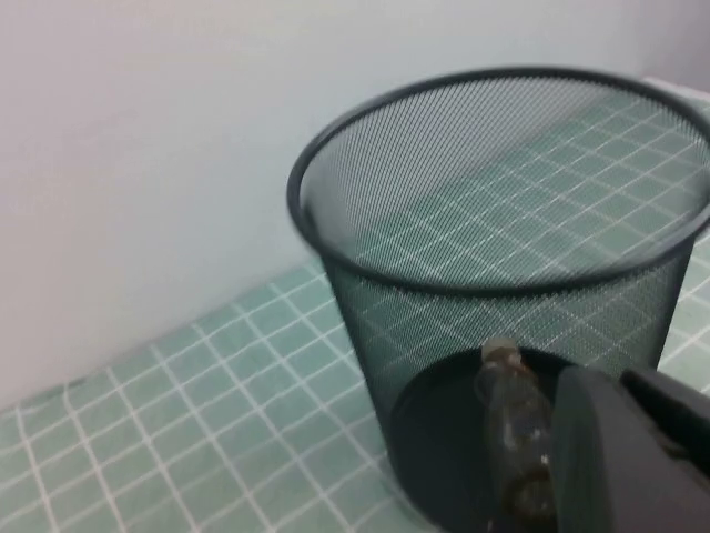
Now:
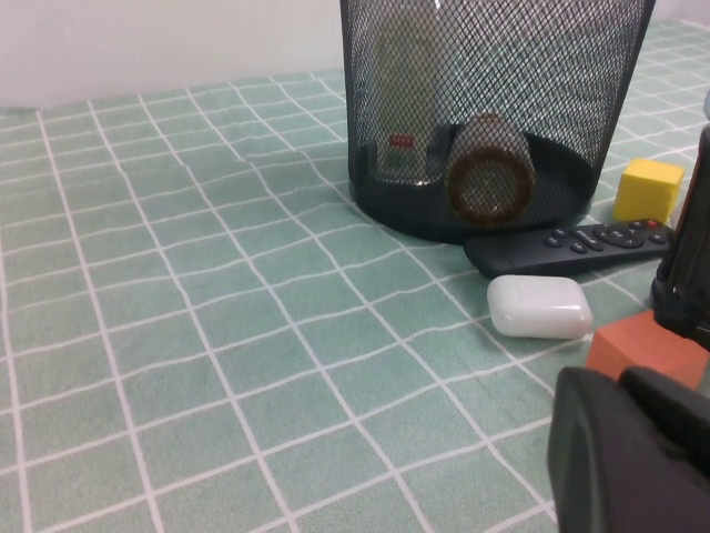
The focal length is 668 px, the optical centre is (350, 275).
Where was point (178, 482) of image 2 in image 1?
out of view
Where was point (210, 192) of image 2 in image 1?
[263, 503]
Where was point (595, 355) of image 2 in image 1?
out of view
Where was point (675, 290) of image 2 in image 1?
out of view
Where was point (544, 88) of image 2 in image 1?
hidden
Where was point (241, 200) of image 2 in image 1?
[295, 510]
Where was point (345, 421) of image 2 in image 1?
out of view
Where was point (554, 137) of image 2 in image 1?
hidden
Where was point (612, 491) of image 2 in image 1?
on the gripper
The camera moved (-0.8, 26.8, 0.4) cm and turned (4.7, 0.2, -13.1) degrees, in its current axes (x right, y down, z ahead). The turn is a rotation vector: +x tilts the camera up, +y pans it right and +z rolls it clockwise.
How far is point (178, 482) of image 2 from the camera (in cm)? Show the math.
Same point in image 1: out of view, so can't triangulate
Depth by eye ≈ 29.2 cm
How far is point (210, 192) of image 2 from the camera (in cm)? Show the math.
Same point in image 1: (263, 503)
Lens distortion: small
With the camera's turn undone = (263, 503) rotated by (-4.7, -0.2, 13.1) degrees = (201, 539)
Shift in y = 539 - 192 = 347 px
Pixels from centre = 539 - 275 = 264 px
Depth = (focal length × move down - pixels from centre × move ahead) / shift = (668 × 26.8 - 264 × 0.4) / 347 = (17902.4 - 105.6) / 347 = 17796.8 / 347 = 51.3 cm
